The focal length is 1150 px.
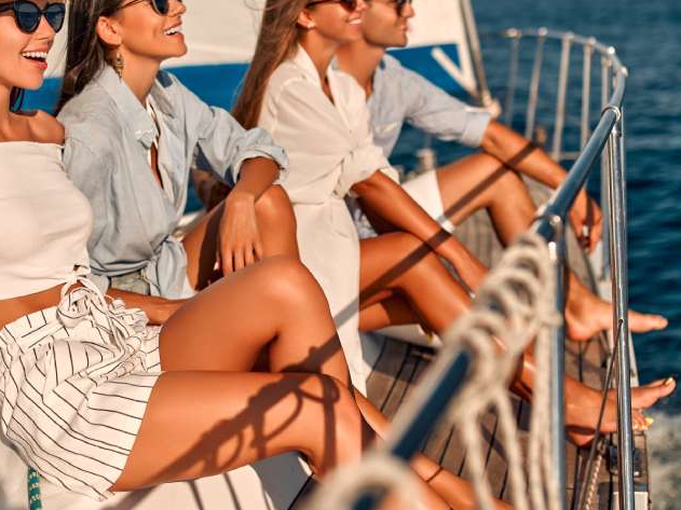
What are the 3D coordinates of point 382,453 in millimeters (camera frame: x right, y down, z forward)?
(29, 139, 810)

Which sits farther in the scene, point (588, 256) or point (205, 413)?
point (588, 256)

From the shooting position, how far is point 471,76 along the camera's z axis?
5507mm

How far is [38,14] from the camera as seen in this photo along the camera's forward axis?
212cm

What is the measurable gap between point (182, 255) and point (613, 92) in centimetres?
115

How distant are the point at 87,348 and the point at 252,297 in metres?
0.30

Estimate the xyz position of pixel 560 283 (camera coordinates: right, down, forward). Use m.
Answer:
(0.30, 0.04, 1.61)

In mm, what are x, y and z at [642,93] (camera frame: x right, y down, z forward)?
(5096, -2735, 19563)

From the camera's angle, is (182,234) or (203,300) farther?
(182,234)

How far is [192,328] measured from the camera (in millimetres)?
2095

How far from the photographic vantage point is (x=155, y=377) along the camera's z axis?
6.32 ft

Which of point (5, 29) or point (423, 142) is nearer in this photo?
point (5, 29)

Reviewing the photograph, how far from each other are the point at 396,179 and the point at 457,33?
2.30 m

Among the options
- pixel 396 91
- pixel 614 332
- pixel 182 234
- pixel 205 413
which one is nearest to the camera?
pixel 205 413

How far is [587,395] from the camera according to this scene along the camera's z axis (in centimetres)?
274

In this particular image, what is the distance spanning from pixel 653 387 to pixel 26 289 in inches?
61.3

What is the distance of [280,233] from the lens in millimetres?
2686

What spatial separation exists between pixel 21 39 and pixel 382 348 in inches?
60.7

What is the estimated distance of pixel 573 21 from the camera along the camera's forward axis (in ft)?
167

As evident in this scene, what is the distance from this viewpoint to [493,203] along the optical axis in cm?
367

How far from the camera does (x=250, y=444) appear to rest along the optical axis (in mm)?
1927

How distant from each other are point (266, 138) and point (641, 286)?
219 inches

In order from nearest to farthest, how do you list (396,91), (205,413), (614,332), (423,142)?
1. (205,413)
2. (614,332)
3. (396,91)
4. (423,142)
